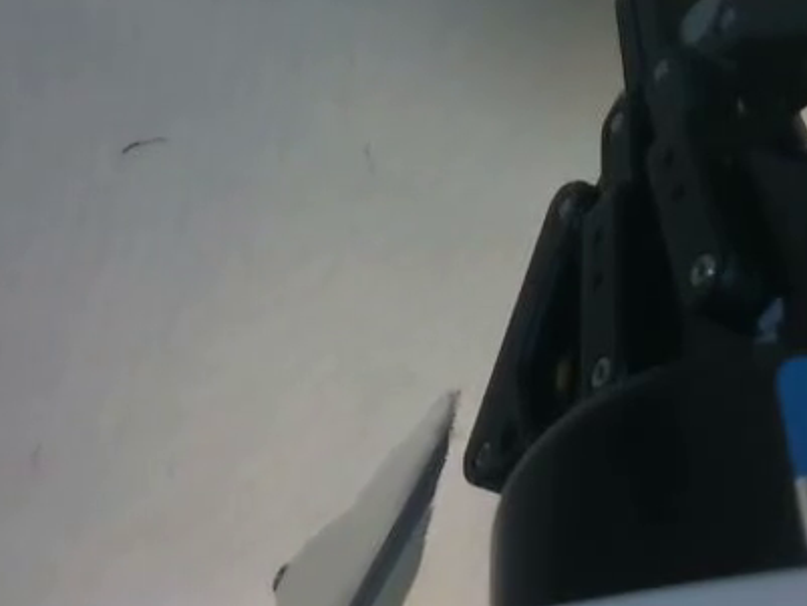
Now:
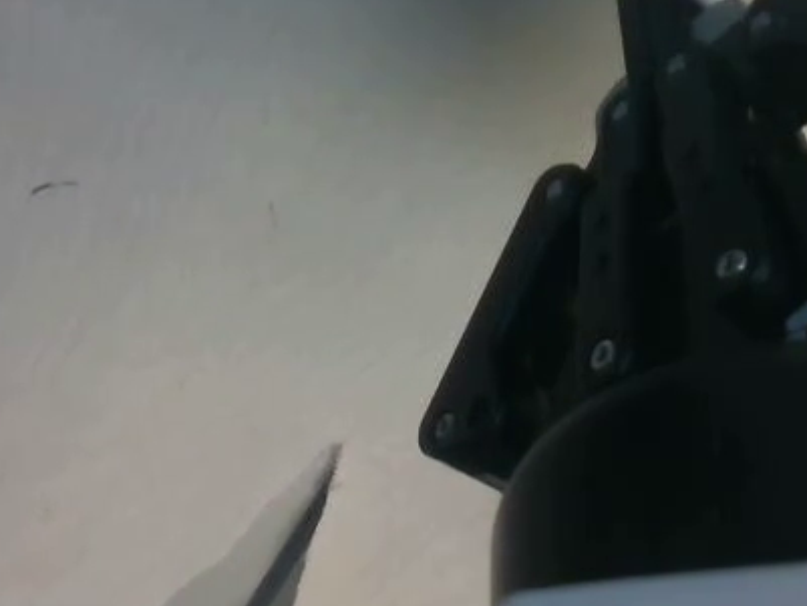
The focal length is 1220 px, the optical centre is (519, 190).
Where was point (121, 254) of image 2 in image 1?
[217, 210]
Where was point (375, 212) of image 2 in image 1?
[473, 150]
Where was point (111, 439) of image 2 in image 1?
[226, 397]
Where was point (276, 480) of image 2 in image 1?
[395, 430]
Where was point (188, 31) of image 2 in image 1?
out of view
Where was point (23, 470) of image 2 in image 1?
[142, 431]
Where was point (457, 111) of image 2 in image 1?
[553, 36]
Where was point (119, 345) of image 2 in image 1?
[225, 302]
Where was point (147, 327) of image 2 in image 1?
[251, 282]
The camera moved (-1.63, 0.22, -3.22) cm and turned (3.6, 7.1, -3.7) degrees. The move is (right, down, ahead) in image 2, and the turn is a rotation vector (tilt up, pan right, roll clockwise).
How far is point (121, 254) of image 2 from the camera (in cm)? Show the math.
In image 1: (217, 210)
Lens distortion: small
Without the rotation = (217, 210) rotated by (-3.6, -7.1, 3.7) degrees = (46, 264)
Parallax in x = 46 − 121 = -75 px
Pixels from centre = 46 − 519 = -473 px
Depth = (focal length × move right − pixels from centre × move ahead) / parallax = (1220 × (-1.63) − (-473) × (-3.22)) / (-75) = (-1988.6 − 1523.06) / (-75) = -3511.66 / (-75) = 46.8 cm
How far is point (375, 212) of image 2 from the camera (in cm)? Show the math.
In image 1: (473, 150)
Lens distortion: small
Without the rotation = (473, 150) rotated by (-3.6, -7.1, 3.7) degrees = (320, 219)
Parallax in x = 320 − 375 = -55 px
Pixels from centre = 320 − 519 = -199 px
Depth = (focal length × move right − pixels from centre × move ahead) / parallax = (1220 × (-1.63) − (-199) × (-3.22)) / (-55) = (-1988.6 − 640.78) / (-55) = -2629.38 / (-55) = 47.8 cm
